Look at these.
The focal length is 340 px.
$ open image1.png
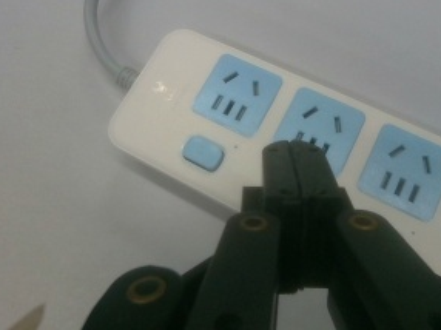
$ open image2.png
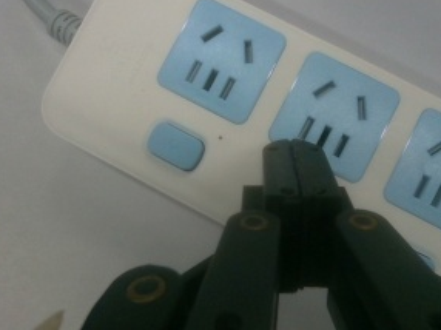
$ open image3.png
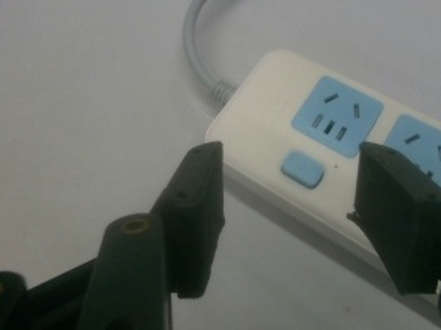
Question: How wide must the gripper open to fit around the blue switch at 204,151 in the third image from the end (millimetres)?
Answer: 12 mm.

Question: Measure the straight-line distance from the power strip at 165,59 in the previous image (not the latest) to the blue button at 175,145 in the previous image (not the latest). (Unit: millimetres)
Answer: 29 mm.

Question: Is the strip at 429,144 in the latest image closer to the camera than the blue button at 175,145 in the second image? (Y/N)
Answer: N.

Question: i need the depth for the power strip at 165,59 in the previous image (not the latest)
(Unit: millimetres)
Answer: 112 mm.

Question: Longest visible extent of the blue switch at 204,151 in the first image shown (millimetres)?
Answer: 19 mm.

